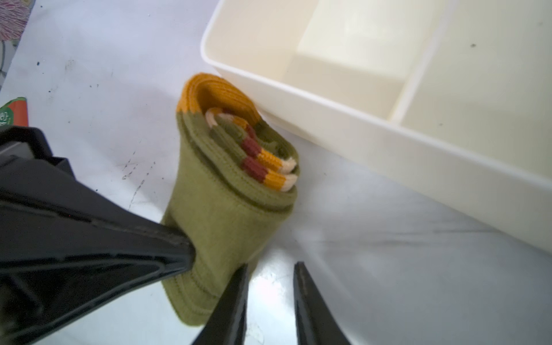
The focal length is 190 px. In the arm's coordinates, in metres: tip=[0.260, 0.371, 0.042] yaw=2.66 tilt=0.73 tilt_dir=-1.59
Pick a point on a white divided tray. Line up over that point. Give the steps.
White divided tray: at (470, 80)
Spot straight below the gripper: (283, 257)
Offset right in the picture ≈ 0.100 m
Offset up in the picture ≈ 0.087 m
Picture right, in the arm's axes = (cos(yaw), sin(yaw)) = (cos(2.66), sin(2.66)) = (-0.886, 0.463)
Picture up, in the arm's axes = (-sin(yaw), cos(yaw)) = (-0.463, -0.886)
Move = offset right * picture right + offset up * picture up = 0.100 * (-0.886, 0.463) + 0.087 * (-0.463, -0.886) = (-0.129, -0.031) m
Goal = tip + move = (0.260, 0.371) + (-0.129, -0.031) = (0.131, 0.340) m
Length of the move = sqrt((-0.129)^2 + (-0.031)^2) = 0.133 m
Lined up to begin with (within 0.02 m)? 0.133 >= 0.02, so no
